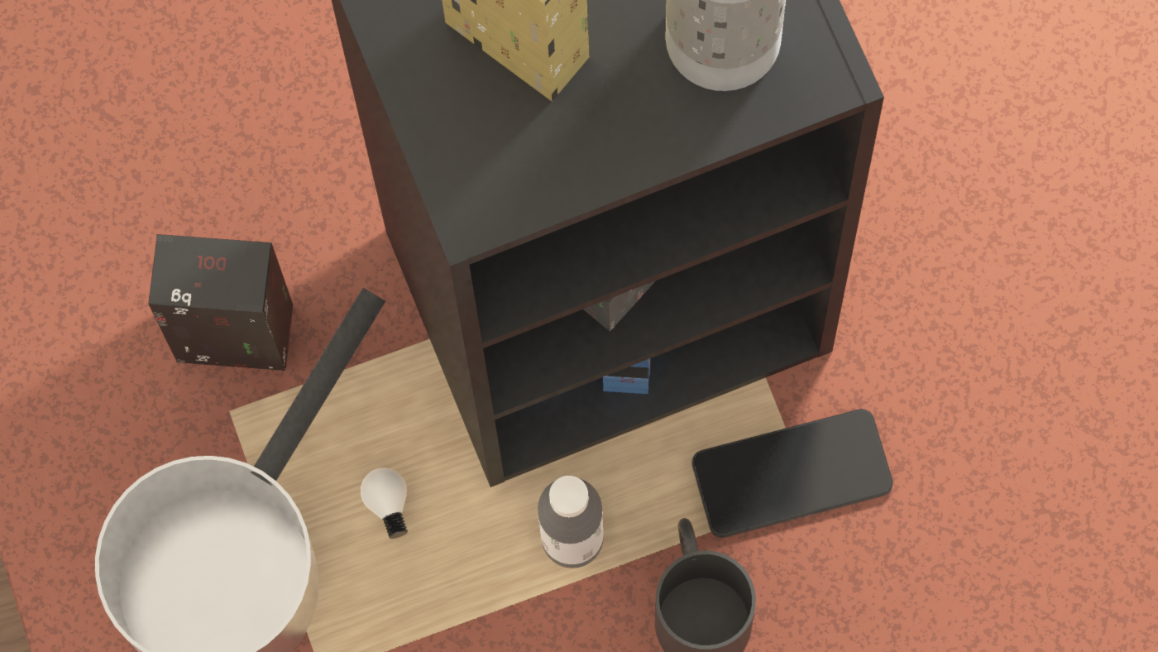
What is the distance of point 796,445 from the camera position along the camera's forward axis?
8.779 ft

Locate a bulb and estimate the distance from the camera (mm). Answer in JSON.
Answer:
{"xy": [386, 499], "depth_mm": 2642}

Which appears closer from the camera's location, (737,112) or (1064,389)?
(737,112)

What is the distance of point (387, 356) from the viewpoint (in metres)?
2.712

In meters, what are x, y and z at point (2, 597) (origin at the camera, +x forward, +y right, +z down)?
(3.306, -0.583, 0.275)

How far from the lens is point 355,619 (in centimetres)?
264.9

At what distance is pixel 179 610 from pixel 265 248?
31.3 centimetres

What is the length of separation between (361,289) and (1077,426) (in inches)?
23.57

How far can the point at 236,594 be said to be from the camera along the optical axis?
2653 mm

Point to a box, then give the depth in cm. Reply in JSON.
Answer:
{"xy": [221, 301], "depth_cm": 255.4}

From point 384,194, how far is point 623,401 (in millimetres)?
287

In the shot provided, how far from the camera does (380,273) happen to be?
2735 millimetres

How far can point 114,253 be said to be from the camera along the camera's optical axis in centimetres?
274.4

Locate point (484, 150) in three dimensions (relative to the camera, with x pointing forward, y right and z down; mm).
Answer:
(2129, -62, -114)

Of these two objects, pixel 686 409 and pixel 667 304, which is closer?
pixel 667 304

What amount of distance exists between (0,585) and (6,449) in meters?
0.644

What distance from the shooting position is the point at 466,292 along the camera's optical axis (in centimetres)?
217.2

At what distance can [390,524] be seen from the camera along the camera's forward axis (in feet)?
8.681

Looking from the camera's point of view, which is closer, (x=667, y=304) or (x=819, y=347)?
(x=667, y=304)
